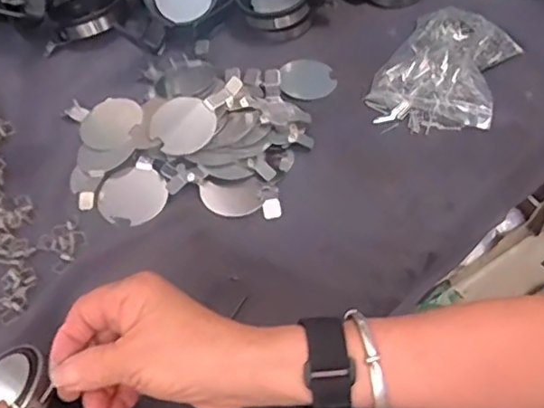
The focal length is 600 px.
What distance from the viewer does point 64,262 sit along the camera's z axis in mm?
458

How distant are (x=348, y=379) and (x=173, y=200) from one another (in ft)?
0.739

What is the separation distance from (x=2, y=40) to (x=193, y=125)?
0.838 ft

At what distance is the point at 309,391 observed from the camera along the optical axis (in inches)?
12.53

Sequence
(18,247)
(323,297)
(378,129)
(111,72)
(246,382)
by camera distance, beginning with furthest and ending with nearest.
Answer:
(111,72) → (378,129) → (18,247) → (323,297) → (246,382)

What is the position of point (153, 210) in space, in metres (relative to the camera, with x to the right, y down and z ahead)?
(-0.093, 0.005, 0.481)

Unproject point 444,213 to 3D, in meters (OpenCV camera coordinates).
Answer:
(0.134, 0.007, 0.461)

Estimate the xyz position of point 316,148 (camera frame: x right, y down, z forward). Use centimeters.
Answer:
(3.8, -4.6, 51.0)

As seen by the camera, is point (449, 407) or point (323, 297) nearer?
point (449, 407)

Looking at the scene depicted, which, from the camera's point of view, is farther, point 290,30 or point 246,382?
point 290,30

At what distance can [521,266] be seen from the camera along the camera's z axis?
1021 millimetres

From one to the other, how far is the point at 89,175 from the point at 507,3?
0.441 meters

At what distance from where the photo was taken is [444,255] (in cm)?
45.4

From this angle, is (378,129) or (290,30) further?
(290,30)

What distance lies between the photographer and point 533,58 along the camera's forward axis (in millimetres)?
564

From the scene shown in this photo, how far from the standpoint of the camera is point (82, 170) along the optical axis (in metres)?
0.511

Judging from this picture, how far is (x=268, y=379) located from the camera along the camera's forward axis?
317mm

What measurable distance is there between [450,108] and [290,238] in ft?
0.607

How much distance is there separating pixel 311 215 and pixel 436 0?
308mm

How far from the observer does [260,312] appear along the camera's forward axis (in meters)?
0.426

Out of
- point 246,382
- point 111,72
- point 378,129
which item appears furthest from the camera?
point 111,72

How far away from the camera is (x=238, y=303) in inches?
16.98

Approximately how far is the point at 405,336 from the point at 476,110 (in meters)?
0.256
